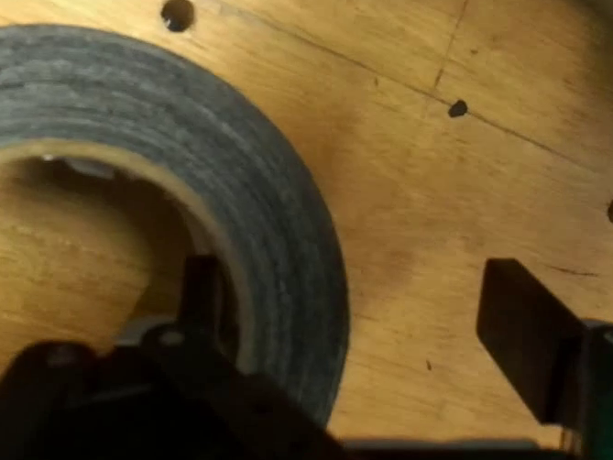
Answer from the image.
* **distance from the tape at x=47, y=82 to point x=80, y=112:** 9 mm
* **range to point x=80, y=112:** 129 mm
* **point x=471, y=192 ↔ point x=242, y=98 distance:** 104 mm
* **lens-to-tape at x=47, y=82 distance:** 126 mm
* **distance between point x=79, y=132 and point x=511, y=265:** 101 mm
* **point x=585, y=269 camera distance:** 237 mm
* **deeper of point x=242, y=98 and point x=471, y=192:** point x=471, y=192
